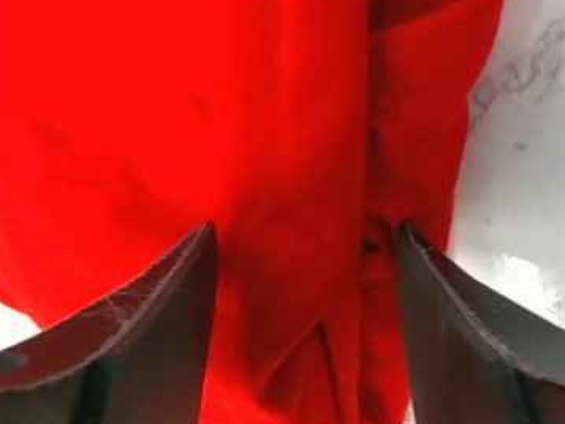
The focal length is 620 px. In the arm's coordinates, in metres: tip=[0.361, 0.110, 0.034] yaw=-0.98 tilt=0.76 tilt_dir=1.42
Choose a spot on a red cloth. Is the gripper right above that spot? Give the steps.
Red cloth: at (159, 5)
Spot straight below the gripper: (304, 243)
Gap right in the image ≈ -0.047 m
Gap up in the image ≈ 0.052 m
Image right, in the arm's axes = (cos(yaw), sin(yaw)) = (cos(-0.98), sin(-0.98)) = (0.557, -0.830)
Image up, in the arm's axes = (-sin(yaw), cos(yaw)) = (0.830, 0.557)
Move = gap right * image right + gap up * image up = -0.047 * (0.557, -0.830) + 0.052 * (0.830, 0.557) = (0.017, 0.068) m
Target = tip + move = (0.361, 0.110) + (0.017, 0.068) = (0.378, 0.178) m
Distance to move = sqrt(0.017^2 + 0.068^2) = 0.070 m
Lined up (within 0.02 m)? 0.070 >= 0.02, so no
